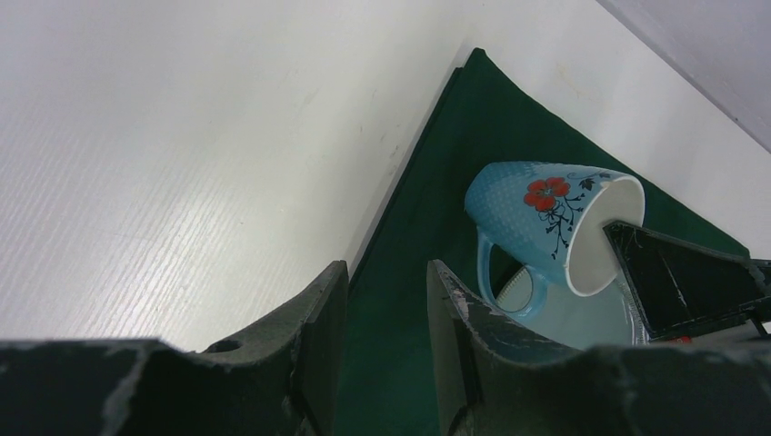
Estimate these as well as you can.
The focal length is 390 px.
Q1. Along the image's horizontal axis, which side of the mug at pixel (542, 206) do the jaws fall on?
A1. left

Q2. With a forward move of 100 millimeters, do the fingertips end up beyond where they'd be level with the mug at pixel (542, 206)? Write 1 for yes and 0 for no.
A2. 1

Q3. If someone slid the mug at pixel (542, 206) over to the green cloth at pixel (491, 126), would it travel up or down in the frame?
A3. up

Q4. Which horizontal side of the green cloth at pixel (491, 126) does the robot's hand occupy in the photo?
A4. left

